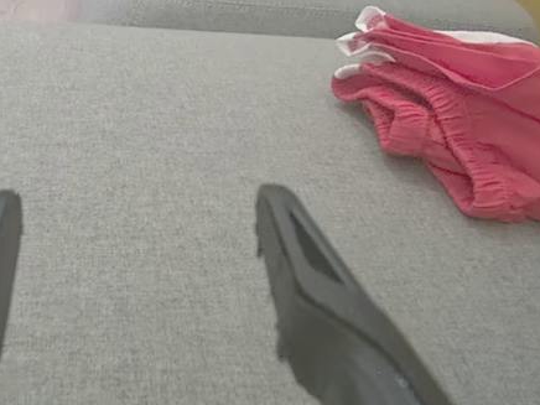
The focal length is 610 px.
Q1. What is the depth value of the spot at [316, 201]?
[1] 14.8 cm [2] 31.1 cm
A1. 2

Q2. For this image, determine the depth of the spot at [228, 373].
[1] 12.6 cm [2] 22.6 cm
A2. 2

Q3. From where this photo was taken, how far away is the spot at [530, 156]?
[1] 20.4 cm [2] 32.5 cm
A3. 2

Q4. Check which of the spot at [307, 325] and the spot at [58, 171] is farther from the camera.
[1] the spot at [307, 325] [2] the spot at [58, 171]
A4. 2

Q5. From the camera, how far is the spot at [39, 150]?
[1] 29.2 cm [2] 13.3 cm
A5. 1

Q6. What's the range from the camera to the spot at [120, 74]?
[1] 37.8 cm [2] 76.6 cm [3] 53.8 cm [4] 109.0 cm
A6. 1

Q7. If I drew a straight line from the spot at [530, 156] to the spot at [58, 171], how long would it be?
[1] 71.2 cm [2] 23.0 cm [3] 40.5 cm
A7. 2

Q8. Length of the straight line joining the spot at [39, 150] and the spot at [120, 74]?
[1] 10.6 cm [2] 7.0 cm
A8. 1

